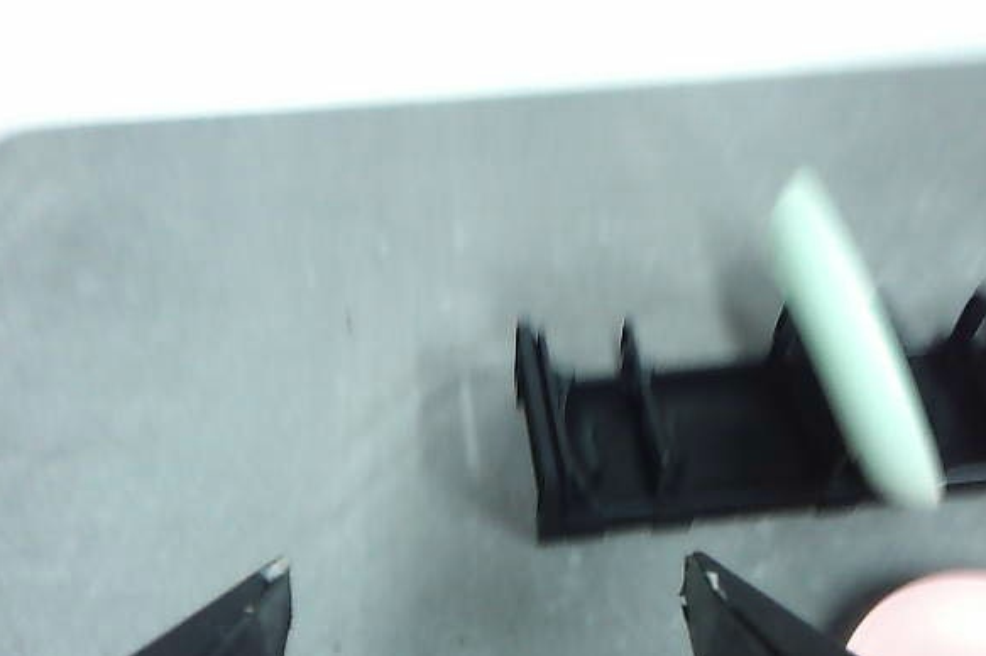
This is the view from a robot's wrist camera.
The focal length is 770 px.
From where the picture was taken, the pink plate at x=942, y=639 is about 44.0 centimeters away.
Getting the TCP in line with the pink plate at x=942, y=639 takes 25.7 centimeters to the right and 21.3 centimeters down.
